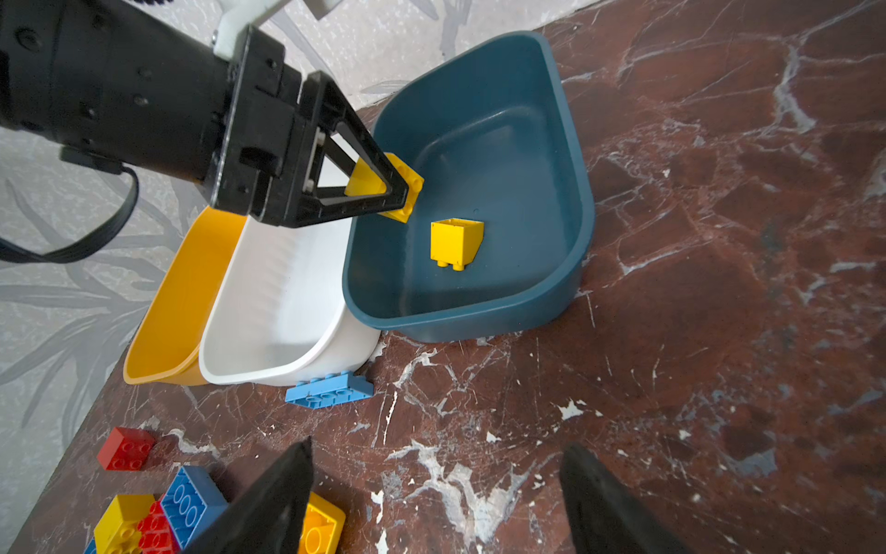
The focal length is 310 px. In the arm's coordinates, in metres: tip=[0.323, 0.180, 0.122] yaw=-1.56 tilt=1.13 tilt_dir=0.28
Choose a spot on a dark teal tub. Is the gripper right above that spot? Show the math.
Dark teal tub: pixel (478, 125)
Going straight down, the gripper lands at: (524, 477)
Offset right in the picture ≈ 0.007 m, after correcting for the viewing angle (in raw pixels, the point is left of the landing spot)
Offset up in the picture ≈ 0.292 m
Picture right, in the arm's axes = (cos(yaw), sin(yaw)) = (cos(-1.56), sin(-1.56)) = (0.011, -1.000)
Picture up, in the arm's axes = (-sin(yaw), cos(yaw)) = (1.000, 0.011)
Move = offset right × picture right + offset up × picture up = 0.007 × (0.011, -1.000) + 0.292 × (1.000, 0.011) = (0.292, -0.004) m
Goal = tip + move = (0.323, 0.180) + (0.292, -0.004) = (0.615, 0.176) m
Length of the move = √(0.292² + (-0.004)²) = 0.292 m
Lined up (within 0.02 m)? 0.292 ≥ 0.02, so no
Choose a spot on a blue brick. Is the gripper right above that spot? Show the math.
Blue brick: pixel (339, 389)
Going straight down, the gripper lands at: (524, 477)
Offset right in the picture ≈ -0.117 m
Offset up in the picture ≈ 0.054 m
Picture right, in the arm's axes = (cos(yaw), sin(yaw)) = (cos(-1.56), sin(-1.56)) = (0.011, -1.000)
Picture up, in the arm's axes = (-sin(yaw), cos(yaw)) = (1.000, 0.011)
Move = offset right × picture right + offset up × picture up = -0.117 × (0.011, -1.000) + 0.054 × (1.000, 0.011) = (0.053, 0.118) m
Goal = tip + move = (0.323, 0.180) + (0.053, 0.118) = (0.376, 0.298) m
Length of the move = √(0.053² + 0.118²) = 0.129 m
Lined up (within 0.02 m)? 0.129 ≥ 0.02, so no
